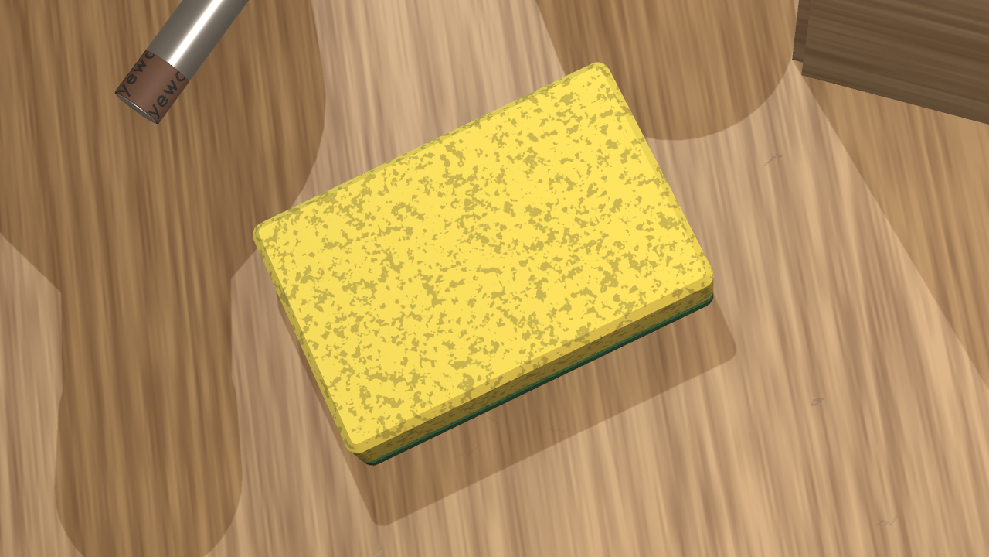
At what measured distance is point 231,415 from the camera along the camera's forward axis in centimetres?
49.3

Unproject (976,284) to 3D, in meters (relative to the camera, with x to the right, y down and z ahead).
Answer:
(0.122, 0.001, 0.480)

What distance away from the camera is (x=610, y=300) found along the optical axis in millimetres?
464

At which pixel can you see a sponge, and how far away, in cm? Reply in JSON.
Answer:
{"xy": [484, 264], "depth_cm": 47.0}

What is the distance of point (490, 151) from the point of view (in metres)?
0.476

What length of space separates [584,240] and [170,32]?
128 mm

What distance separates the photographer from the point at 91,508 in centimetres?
49.2

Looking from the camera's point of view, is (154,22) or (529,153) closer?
(529,153)

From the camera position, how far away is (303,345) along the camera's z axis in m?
0.471

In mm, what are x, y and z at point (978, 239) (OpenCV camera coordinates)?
(123, -10, 482)

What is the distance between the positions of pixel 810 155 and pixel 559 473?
0.105 meters

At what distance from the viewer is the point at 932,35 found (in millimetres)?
444

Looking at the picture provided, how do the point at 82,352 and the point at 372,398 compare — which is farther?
the point at 82,352

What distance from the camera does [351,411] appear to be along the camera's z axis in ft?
1.525

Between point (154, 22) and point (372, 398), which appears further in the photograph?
point (154, 22)

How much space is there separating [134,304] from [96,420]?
0.032 meters

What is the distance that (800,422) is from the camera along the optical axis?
47.6cm

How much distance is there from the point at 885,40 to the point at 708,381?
9.6cm
